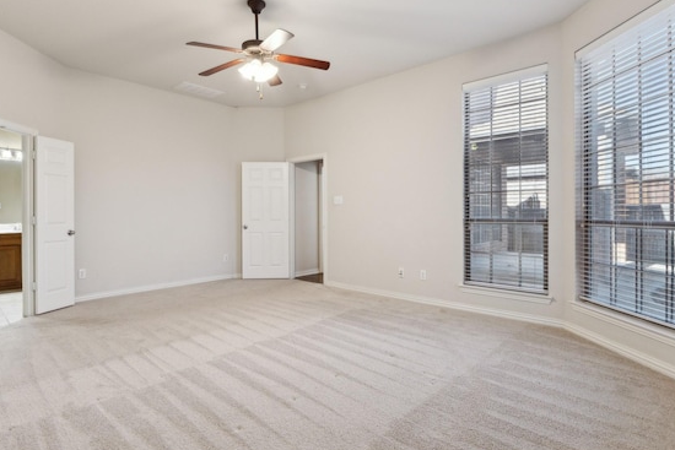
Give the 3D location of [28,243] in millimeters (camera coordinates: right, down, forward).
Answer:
(-3419, 203, 3944)

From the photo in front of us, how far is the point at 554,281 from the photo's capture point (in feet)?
12.1

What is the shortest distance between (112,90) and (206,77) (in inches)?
51.4

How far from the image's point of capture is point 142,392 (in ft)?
7.41

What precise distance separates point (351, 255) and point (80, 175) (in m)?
3.78

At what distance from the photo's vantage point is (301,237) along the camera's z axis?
6667 millimetres

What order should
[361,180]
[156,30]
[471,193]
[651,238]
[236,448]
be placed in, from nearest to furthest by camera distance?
[236,448] < [651,238] < [156,30] < [471,193] < [361,180]

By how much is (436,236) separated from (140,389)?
3403mm

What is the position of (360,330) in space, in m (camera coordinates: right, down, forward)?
(0.21, 1.01, 3.54)

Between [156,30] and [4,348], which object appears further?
[156,30]

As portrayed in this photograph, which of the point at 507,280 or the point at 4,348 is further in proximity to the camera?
the point at 507,280

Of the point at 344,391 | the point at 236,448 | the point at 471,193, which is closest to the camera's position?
the point at 236,448

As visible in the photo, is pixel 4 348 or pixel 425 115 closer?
pixel 4 348

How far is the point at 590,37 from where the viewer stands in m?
3.24

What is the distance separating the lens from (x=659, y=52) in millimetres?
2707

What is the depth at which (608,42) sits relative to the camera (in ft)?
10.2

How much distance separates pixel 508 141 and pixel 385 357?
2641mm

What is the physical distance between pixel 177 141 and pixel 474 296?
474 centimetres

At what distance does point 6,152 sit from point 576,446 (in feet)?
25.3

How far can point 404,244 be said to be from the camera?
4812mm

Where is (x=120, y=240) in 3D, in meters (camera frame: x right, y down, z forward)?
(-3.02, 0.22, 5.01)

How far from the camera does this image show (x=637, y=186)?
290 centimetres

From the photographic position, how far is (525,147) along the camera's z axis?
385 centimetres
